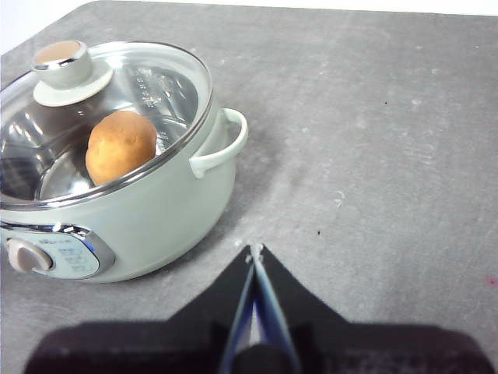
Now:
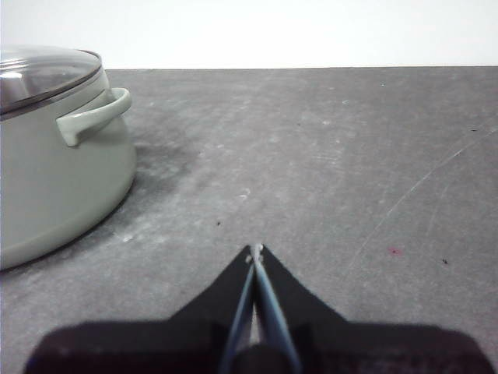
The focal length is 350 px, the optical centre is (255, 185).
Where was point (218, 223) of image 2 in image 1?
[318, 232]
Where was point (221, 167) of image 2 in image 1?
[311, 161]
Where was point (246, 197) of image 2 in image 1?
[341, 202]
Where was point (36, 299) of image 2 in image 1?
[175, 302]
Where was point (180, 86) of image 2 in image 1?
[248, 34]
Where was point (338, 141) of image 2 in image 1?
[430, 131]
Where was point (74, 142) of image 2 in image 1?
[202, 176]
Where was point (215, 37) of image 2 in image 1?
out of view
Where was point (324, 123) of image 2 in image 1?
[413, 103]
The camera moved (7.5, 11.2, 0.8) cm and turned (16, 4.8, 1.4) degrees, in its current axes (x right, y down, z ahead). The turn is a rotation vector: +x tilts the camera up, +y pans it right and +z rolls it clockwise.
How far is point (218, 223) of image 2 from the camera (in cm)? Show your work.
In image 1: (318, 232)
Lens distortion: small
Corrected for the turn = (318, 232) rotated by (-16, -4.8, -1.4) degrees = (294, 336)
Parallax in y = 336 − 223 = 113 px
Pixels from centre = 336 − 185 = 151 px
Depth = (focal length × move down − pixels from centre × move ahead) ÷ parallax = (350 × 11.2 − 151 × 0.8) ÷ 113 = (3920 − 120.8) ÷ 113 = 3799.2 ÷ 113 = 33.6 cm
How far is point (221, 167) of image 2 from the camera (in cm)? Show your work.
In image 1: (311, 161)
Lens distortion: small
Corrected for the turn = (311, 161) rotated by (-16, -4.8, -1.4) degrees = (282, 259)
Parallax in y = 259 − 167 = 92 px
Pixels from centre = 259 − 185 = 74 px
Depth = (focal length × move down − pixels from centre × move ahead) ÷ parallax = (350 × 11.2 − 74 × 0.8) ÷ 92 = (3920 − 59.2) ÷ 92 = 3860.8 ÷ 92 = 42.0 cm
